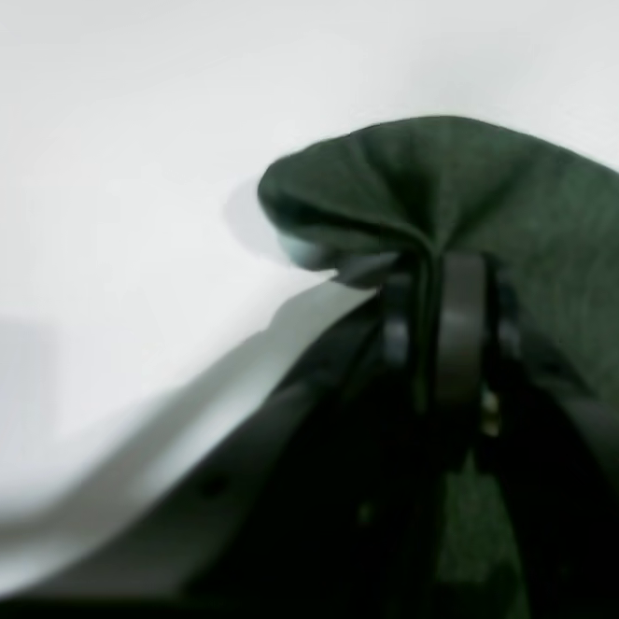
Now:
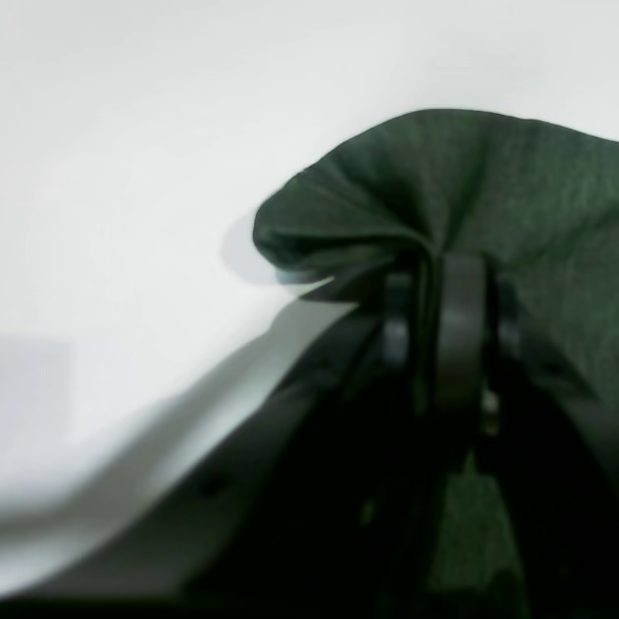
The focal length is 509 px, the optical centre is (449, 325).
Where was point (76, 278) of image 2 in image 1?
[90, 342]
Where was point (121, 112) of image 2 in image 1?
[143, 168]
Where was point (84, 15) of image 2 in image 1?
[108, 66]
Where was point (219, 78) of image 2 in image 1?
[245, 133]
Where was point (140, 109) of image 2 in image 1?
[163, 165]
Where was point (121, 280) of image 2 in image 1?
[137, 343]
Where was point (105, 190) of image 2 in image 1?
[124, 250]
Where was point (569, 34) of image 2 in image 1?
[599, 87]
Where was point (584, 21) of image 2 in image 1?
[615, 75]
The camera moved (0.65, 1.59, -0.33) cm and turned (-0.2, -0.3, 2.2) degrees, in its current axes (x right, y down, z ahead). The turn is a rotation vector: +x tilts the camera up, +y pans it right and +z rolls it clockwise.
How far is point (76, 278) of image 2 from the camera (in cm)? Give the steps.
In image 1: (90, 342)
Lens distortion: small
With the camera's turn undone = (90, 342) rotated by (0.2, 0.3, -2.2) degrees = (95, 354)
Parallax in y = 354 - 278 = 76 px
Pixels from centre = 354 - 325 = 29 px
Depth = (focal length * move down - pixels from centre * move ahead) / parallax = (509 * 1.59 - 29 * (-0.33)) / 76 = (809.31 - (-9.57)) / 76 = 818.88 / 76 = 10.8 cm
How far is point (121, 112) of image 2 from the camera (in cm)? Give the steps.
In image 1: (143, 168)
Lens distortion: small
With the camera's turn undone = (143, 168) rotated by (0.2, 0.3, -2.2) degrees = (140, 178)
Parallax in y = 178 - 112 = 66 px
Pixels from centre = 178 - 325 = -147 px
Depth = (focal length * move down - pixels from centre * move ahead) / parallax = (509 * 1.59 - (-147) * (-0.33)) / 66 = (809.31 - 48.51) / 66 = 760.8 / 66 = 11.5 cm
